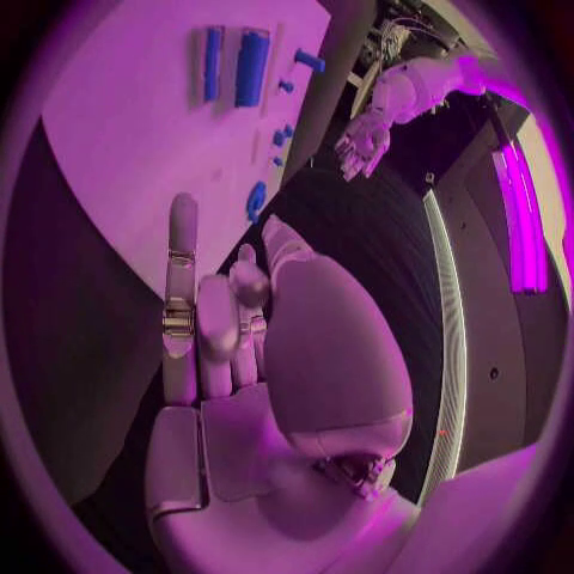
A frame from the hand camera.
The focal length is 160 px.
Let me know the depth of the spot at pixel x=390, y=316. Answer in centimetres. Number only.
93.1

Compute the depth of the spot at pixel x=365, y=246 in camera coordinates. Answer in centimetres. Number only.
101.4

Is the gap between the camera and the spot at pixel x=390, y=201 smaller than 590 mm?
No

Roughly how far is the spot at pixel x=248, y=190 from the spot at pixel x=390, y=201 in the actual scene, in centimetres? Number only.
171.2

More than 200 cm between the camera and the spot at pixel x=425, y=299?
No

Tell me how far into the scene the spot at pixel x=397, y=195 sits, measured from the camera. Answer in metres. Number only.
1.532

